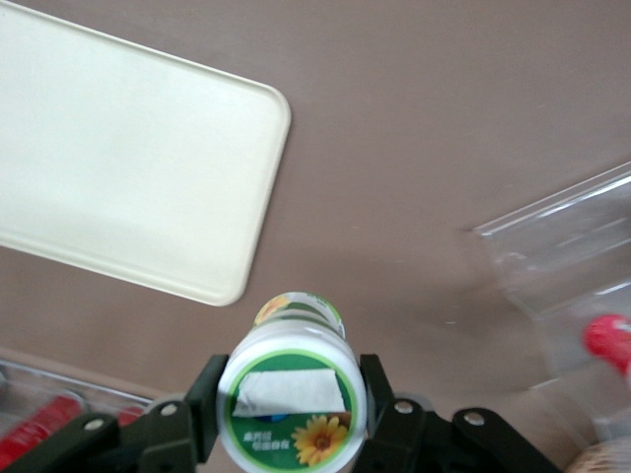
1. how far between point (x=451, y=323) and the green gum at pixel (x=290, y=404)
40.3 cm.
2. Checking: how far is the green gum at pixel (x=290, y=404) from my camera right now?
13.0 cm.
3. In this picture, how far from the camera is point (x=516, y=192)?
45.3 cm.
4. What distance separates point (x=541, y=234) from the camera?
46.3 cm.
